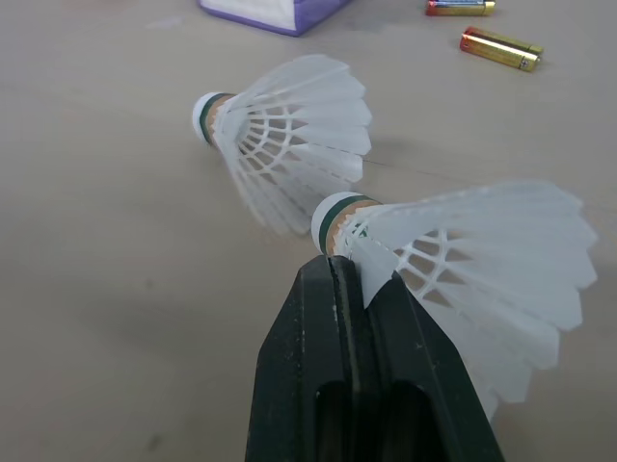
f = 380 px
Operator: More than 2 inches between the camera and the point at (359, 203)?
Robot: Yes.
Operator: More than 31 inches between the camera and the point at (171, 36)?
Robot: No.
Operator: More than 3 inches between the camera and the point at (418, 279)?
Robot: Yes.
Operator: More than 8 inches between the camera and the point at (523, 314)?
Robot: No.
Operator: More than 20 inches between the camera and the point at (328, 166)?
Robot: No.
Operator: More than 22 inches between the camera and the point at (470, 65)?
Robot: No.
